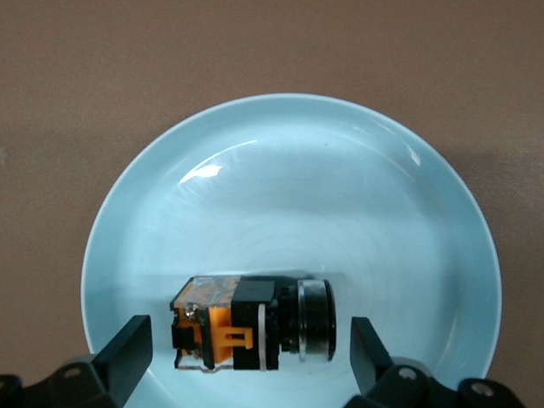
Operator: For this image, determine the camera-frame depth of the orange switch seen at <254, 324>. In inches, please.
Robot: About 5.2in
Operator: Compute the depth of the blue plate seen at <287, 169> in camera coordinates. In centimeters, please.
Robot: About 15.5cm
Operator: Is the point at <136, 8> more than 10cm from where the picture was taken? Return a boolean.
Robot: True
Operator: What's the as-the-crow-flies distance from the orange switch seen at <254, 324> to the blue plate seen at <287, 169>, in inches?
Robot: About 2.7in
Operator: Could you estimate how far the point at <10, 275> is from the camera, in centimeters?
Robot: About 17.3cm
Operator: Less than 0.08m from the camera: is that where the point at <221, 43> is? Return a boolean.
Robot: False
